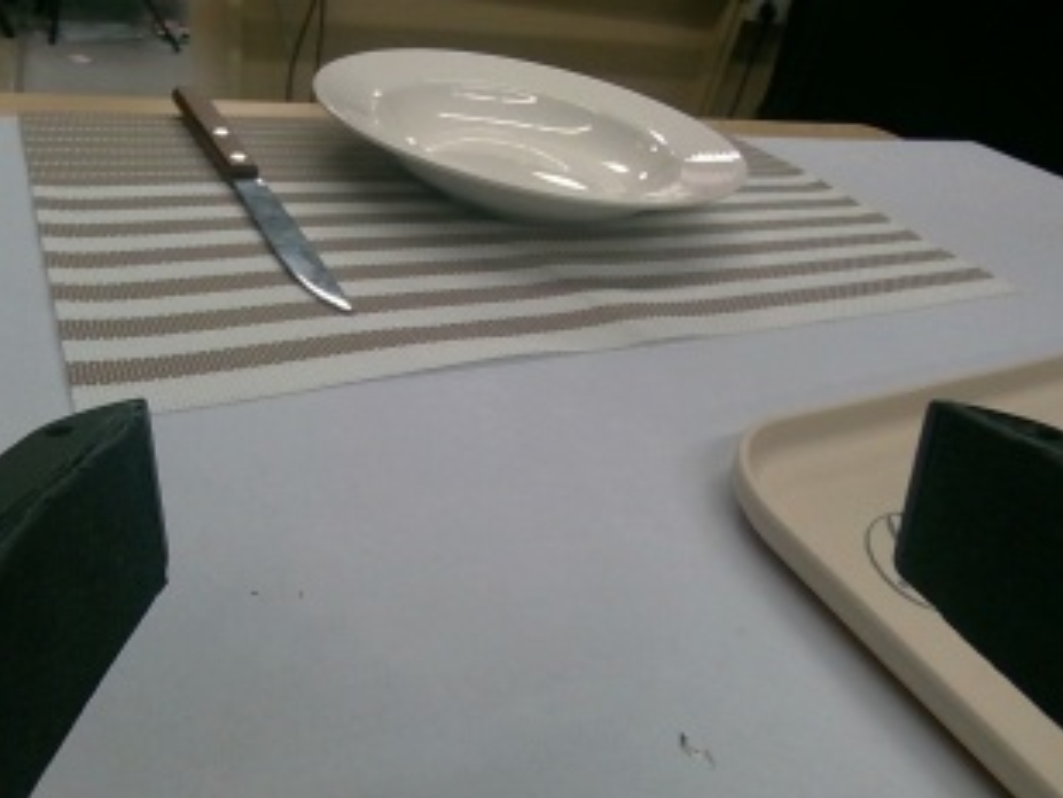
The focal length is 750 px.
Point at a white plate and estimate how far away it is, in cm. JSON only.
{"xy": [538, 142], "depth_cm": 41.7}
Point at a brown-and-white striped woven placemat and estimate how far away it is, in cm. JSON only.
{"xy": [194, 331], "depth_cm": 23.3}
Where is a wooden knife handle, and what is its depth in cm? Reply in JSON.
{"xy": [211, 128], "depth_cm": 34.4}
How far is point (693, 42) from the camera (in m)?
1.732
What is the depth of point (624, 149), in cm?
40.4
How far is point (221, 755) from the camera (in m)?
0.134
